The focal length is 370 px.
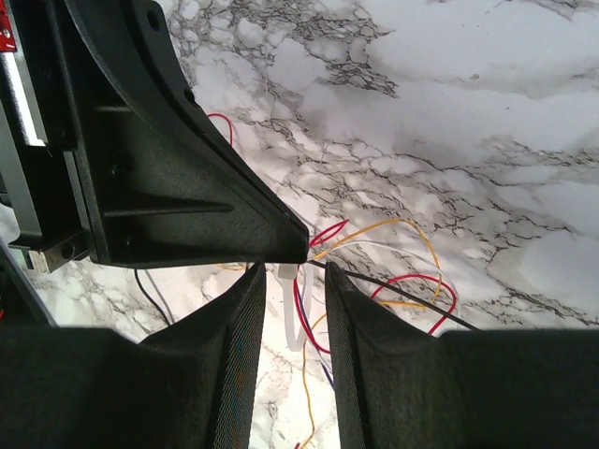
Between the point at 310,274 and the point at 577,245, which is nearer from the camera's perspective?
the point at 577,245

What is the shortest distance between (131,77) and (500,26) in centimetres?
26.0

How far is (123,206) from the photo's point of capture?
0.462ft

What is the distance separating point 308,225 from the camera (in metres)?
0.298

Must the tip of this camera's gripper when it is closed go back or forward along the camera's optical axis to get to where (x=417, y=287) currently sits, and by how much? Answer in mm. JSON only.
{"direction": "forward", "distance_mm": 108}

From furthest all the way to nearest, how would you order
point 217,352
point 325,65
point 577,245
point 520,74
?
1. point 325,65
2. point 520,74
3. point 577,245
4. point 217,352

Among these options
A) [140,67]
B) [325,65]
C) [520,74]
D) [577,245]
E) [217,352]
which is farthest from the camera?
[325,65]

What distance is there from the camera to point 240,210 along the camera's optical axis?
0.145 metres

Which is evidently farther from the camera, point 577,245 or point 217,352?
point 577,245

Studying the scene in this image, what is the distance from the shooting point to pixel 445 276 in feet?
0.824

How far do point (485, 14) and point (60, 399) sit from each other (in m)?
0.330

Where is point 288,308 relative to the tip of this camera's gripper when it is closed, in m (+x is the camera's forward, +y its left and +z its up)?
(0.145, 0.004, -0.047)

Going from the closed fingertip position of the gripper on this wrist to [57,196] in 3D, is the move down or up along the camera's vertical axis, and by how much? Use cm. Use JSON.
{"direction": "up", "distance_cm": 2.9}

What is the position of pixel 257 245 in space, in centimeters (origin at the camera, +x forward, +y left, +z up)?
(15.0, 1.8, -0.8)

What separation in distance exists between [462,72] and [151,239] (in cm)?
24.4

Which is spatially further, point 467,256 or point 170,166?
point 467,256

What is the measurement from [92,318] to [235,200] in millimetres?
322

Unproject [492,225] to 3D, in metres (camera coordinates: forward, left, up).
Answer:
(0.244, -0.128, 0.000)

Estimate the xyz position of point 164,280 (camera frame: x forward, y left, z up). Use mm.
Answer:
(349, 130, -51)

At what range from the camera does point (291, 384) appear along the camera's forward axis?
0.284 metres

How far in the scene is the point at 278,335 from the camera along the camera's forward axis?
0.965 ft

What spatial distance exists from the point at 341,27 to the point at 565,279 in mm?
256

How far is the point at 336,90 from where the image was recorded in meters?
0.306

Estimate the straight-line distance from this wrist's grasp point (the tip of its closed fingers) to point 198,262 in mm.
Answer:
37

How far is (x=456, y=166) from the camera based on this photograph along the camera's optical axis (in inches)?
10.21

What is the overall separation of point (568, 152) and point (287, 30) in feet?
0.814

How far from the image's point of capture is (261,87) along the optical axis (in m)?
0.337
